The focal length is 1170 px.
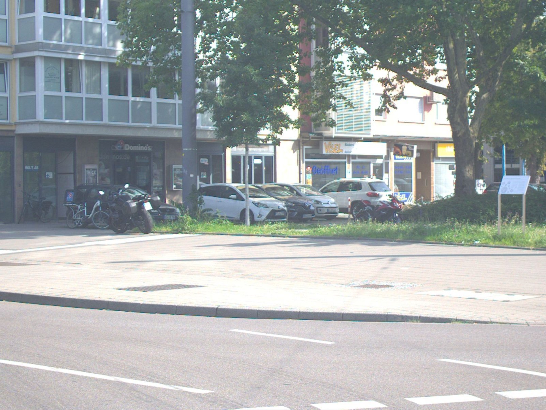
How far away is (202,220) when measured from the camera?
28.3 m

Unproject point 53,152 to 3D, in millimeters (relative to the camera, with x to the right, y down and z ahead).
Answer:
(-7951, -1885, 42408)

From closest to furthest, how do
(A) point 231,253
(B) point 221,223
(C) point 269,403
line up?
(C) point 269,403 → (A) point 231,253 → (B) point 221,223

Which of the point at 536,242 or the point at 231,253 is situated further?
the point at 536,242

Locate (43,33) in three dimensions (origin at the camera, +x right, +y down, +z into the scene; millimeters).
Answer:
(-7963, -5904, 40725)

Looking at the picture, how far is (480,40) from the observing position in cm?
4294

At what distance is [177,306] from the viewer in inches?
489

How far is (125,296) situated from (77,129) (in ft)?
99.6

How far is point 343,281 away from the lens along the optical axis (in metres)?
15.0

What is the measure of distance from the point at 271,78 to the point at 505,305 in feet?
60.2

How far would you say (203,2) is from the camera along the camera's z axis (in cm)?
3235

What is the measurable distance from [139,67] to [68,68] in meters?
3.33

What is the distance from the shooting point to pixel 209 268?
55.9 ft

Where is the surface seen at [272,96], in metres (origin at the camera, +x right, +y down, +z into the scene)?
(-0.01, -2.75, 29.86)

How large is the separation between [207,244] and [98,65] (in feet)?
70.4

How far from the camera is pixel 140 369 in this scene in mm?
8141

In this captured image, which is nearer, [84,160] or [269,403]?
[269,403]

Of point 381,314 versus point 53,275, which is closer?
point 381,314

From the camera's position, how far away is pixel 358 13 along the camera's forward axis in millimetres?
39139

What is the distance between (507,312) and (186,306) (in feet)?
11.2

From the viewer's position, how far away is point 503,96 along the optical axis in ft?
149

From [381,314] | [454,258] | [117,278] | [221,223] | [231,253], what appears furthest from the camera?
[221,223]

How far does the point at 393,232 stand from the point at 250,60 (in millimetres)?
8201
